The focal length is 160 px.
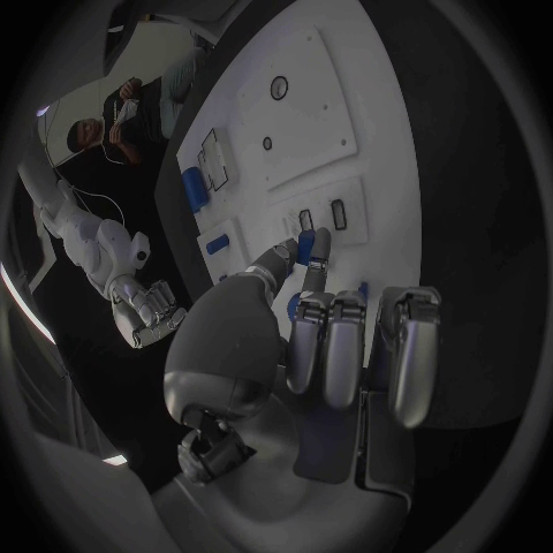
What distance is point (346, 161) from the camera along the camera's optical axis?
0.387 ft

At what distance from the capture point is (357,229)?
13.0 centimetres

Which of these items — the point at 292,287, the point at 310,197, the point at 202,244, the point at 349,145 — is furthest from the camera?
the point at 202,244

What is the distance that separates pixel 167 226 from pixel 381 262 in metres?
0.61

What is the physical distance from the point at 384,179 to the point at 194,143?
0.986 ft

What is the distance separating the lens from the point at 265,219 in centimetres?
18.9

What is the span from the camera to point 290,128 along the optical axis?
4.92 inches

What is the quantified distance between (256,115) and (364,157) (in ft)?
0.40

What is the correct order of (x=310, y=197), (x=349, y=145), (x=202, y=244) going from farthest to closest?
(x=202, y=244) > (x=310, y=197) > (x=349, y=145)

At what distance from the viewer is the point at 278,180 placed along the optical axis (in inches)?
6.19

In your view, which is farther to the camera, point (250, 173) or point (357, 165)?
point (250, 173)

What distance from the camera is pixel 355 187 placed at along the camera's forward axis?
0.383ft

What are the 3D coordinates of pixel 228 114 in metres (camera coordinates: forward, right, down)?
(0.162, -0.068, -0.179)

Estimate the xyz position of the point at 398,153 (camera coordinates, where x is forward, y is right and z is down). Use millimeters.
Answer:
(89, 98, -82)

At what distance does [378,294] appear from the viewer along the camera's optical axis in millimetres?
146

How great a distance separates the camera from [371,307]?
15.6 centimetres

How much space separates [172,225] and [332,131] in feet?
1.66

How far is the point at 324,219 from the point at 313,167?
4.2 centimetres

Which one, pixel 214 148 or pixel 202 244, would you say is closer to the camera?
pixel 214 148

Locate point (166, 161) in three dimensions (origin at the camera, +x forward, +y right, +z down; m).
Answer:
(0.314, -0.306, -0.255)

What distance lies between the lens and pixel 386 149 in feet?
0.31

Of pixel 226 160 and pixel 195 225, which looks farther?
pixel 195 225

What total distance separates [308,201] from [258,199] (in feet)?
0.24
